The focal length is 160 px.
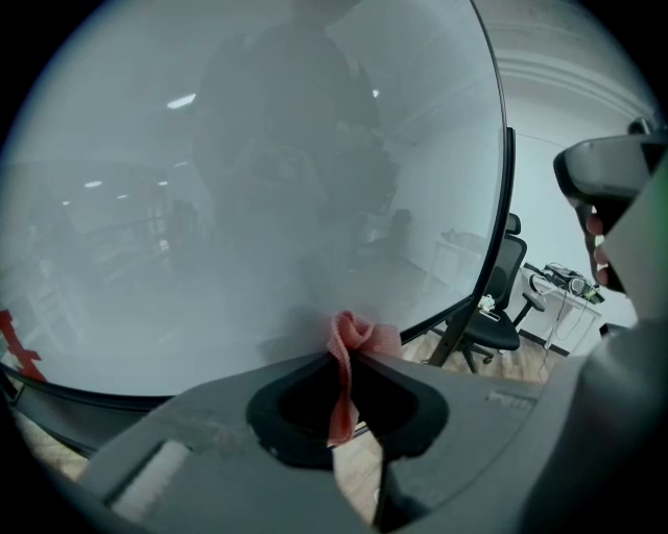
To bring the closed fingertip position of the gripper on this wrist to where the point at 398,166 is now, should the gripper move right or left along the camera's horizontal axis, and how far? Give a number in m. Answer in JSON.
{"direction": "right", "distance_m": 0.032}

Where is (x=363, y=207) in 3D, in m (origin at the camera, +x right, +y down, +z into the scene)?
(0.017, -0.041, 0.098)

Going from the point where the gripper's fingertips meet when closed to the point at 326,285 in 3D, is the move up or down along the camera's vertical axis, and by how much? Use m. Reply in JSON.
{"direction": "up", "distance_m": 0.043}

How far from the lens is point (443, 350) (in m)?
0.317

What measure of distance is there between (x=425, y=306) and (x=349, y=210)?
0.133m

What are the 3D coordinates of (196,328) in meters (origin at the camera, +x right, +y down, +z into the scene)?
(-0.070, 0.029, 0.061)

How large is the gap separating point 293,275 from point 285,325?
35 millimetres

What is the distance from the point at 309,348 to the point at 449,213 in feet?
0.571

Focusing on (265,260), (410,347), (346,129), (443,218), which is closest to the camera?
(346,129)

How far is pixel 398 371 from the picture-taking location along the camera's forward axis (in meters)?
0.067

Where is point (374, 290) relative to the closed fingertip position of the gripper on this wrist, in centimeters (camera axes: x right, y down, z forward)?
(2.0, -3.7, 1.0)

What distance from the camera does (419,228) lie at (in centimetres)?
12.0

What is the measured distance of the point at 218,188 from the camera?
0.060 m

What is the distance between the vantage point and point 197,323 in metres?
0.060

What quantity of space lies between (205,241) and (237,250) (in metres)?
0.019

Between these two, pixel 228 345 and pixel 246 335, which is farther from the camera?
pixel 246 335

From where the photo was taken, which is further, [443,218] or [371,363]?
[443,218]

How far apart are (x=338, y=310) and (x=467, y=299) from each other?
0.259m

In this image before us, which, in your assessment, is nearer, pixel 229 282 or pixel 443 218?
pixel 229 282

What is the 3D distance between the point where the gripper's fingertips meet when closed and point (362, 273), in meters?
0.051

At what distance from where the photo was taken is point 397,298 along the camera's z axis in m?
0.133

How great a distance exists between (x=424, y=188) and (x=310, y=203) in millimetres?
93

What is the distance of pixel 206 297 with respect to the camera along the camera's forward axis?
0.198 ft

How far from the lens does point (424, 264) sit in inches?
5.33

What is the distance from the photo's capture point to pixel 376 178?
0.311ft

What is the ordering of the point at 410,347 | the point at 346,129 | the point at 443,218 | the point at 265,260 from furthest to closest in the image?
the point at 410,347 → the point at 443,218 → the point at 265,260 → the point at 346,129

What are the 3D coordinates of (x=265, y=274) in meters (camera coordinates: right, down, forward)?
(-0.042, 0.003, 0.088)
